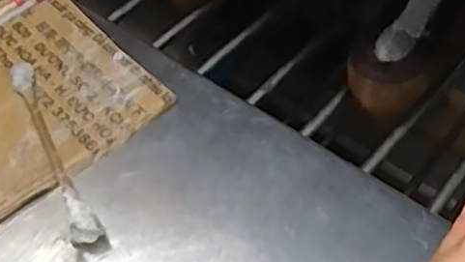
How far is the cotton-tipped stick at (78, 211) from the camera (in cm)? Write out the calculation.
Edge pixels: (12, 66), (94, 251)
True size ~ 15.6 cm
Size in the image = sqrt((94 - 12)**2 + (251 - 66)**2) = 202 px
Focal length ~ 670 px
Distance = focal length * true size / size in the image = 670 * 15.6 / 202 = 51.7 cm
